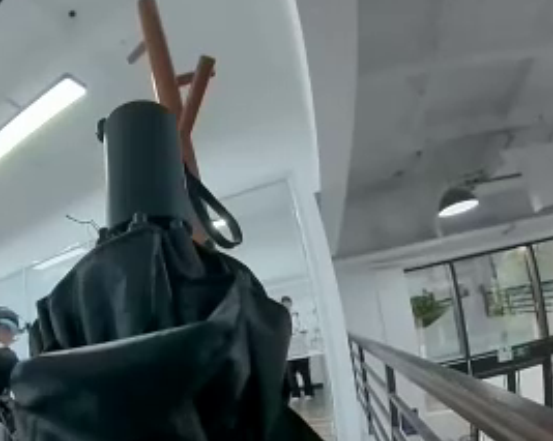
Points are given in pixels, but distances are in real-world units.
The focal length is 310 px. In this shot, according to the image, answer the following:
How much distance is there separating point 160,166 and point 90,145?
336.7 centimetres

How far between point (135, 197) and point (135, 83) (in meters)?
2.982

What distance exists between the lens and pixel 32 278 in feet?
9.113

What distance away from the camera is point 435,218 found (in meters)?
4.966

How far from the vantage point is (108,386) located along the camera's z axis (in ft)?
0.168

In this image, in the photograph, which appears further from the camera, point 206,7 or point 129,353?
point 206,7

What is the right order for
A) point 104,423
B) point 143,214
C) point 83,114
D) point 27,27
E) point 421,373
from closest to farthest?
point 104,423
point 143,214
point 421,373
point 27,27
point 83,114

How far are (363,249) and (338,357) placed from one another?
3.023m

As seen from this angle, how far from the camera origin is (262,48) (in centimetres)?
267.1

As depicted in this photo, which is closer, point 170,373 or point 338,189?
point 170,373

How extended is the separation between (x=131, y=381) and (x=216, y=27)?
9.371 feet

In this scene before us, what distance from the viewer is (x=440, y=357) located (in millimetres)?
4959

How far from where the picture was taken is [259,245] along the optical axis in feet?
14.844

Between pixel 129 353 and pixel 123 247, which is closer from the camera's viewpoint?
pixel 129 353

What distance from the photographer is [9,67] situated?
6.399ft

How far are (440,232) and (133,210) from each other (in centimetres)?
553.9

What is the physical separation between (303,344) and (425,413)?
2.258 metres

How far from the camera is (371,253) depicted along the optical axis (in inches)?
199.95

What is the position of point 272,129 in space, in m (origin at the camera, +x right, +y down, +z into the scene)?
(-0.017, -0.786, 2.817)

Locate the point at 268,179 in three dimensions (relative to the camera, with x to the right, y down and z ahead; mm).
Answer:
(-63, -345, 2717)

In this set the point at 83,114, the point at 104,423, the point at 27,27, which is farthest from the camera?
the point at 83,114

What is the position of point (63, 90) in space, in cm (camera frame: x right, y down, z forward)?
(-128.3, -92.6, 170.1)

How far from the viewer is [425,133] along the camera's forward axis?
13.629 feet
